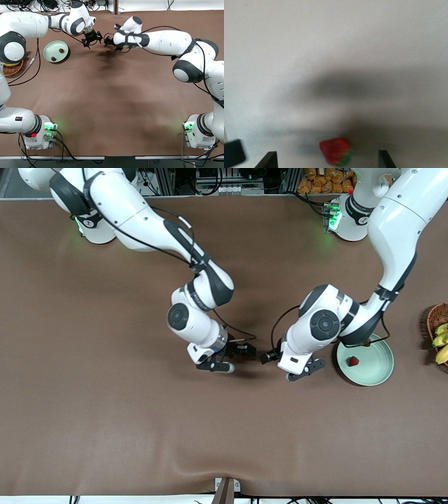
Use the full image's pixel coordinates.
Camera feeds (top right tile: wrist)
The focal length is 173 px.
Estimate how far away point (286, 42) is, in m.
0.225
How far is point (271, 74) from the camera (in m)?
0.250
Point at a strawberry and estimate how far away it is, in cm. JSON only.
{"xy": [336, 151], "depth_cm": 19.8}
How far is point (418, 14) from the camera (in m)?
0.146
